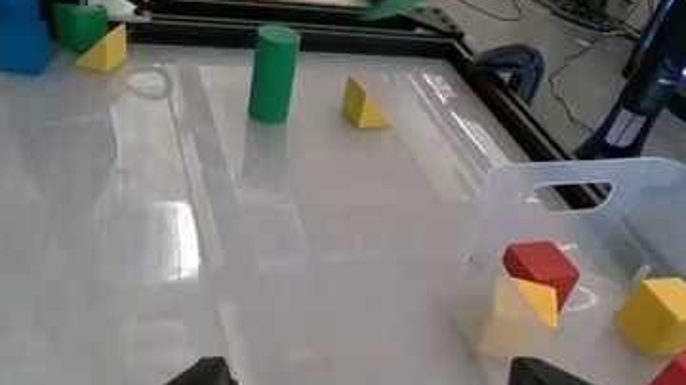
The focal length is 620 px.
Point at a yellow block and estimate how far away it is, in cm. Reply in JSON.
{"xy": [667, 317], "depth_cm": 32.7}
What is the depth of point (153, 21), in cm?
52.1
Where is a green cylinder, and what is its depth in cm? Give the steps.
Position in the image: (277, 52)
Endpoints: (268, 123), (280, 24)
Span in the image = √((280 - 268)² + (123 - 24)²) = 100 px
True span ≈ 6.9 cm
Distance = focal length · true span / span in the image = 620 · 6.9 / 100 = 42.8 cm
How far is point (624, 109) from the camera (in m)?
2.141
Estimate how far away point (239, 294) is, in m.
0.333
